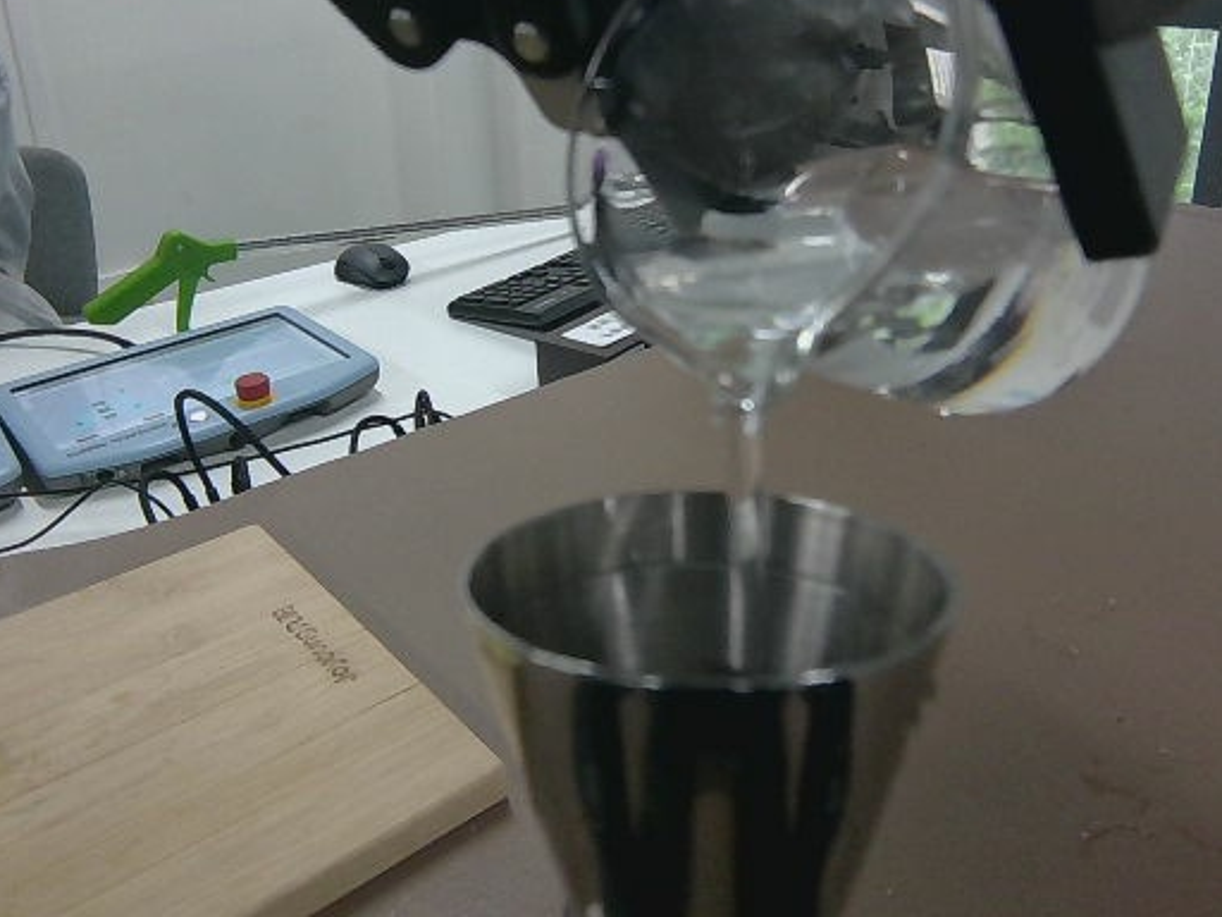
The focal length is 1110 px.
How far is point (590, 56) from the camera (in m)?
0.150
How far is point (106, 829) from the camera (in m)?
0.405
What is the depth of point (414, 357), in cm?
112.2
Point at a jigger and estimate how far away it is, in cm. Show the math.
Position in the image: (710, 700)
Edges: (500, 704), (920, 704)
Size in the image = 920 - 500 = 420 px
Physical size ≈ 4.0 cm
Depth = focal length * physical size / size in the image = 1110 * 4.0 / 420 = 10.6 cm
